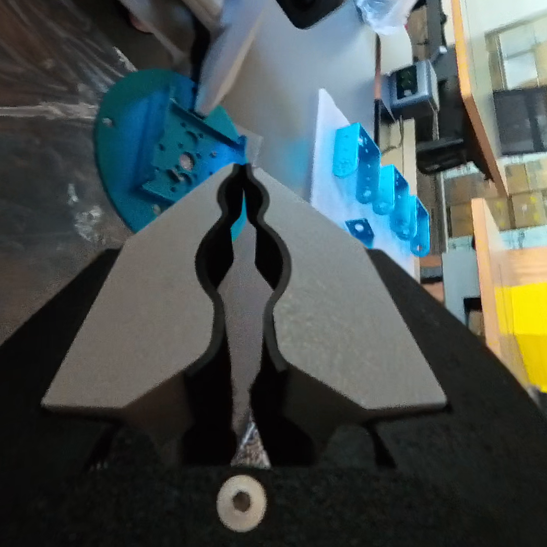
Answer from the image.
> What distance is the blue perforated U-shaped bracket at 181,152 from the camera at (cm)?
16.2 cm
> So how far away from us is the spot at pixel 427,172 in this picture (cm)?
235.5 cm
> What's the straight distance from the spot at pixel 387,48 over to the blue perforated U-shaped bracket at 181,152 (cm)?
61.2 cm
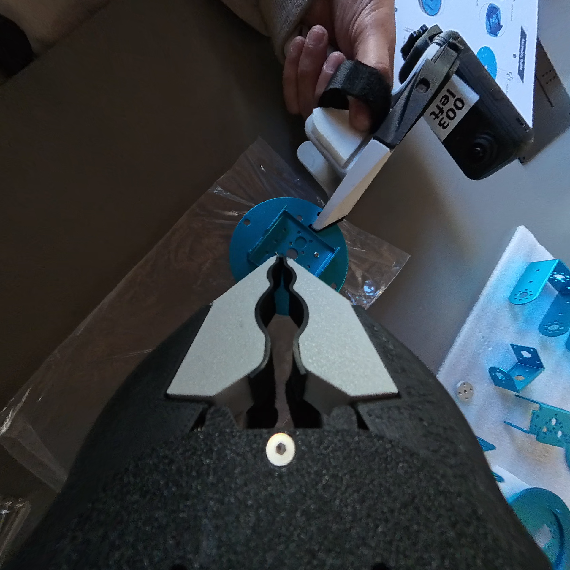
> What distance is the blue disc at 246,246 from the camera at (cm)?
15.3 cm
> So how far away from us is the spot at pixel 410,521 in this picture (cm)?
4.1 cm
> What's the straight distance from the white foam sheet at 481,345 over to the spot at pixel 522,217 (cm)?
16.6 cm
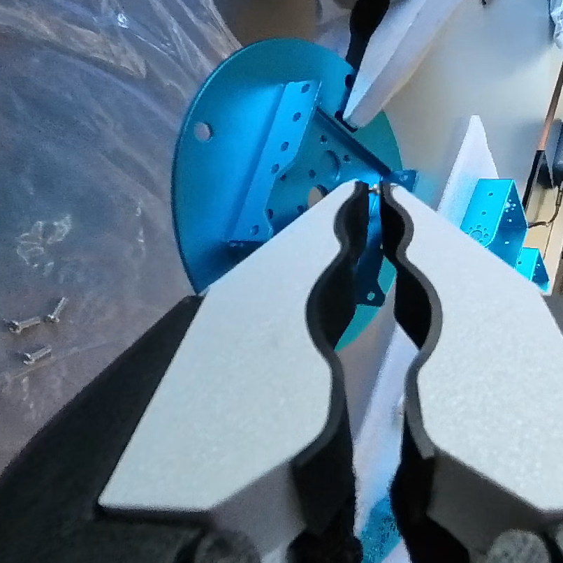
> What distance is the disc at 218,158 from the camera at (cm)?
12.7 cm
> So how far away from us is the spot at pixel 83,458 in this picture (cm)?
7.7 cm
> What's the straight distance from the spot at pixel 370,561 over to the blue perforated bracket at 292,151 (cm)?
25.3 cm
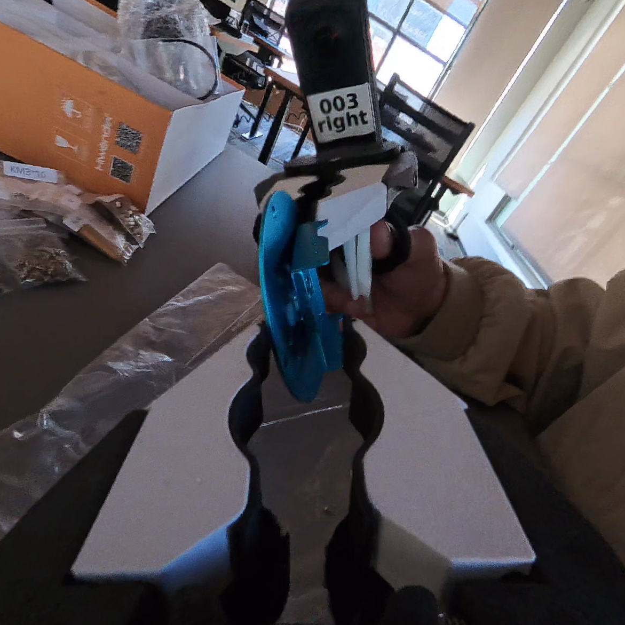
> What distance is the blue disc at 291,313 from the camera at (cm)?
14.3 cm
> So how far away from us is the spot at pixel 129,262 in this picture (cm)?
31.0 cm
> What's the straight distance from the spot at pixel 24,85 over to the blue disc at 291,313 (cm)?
30.5 cm
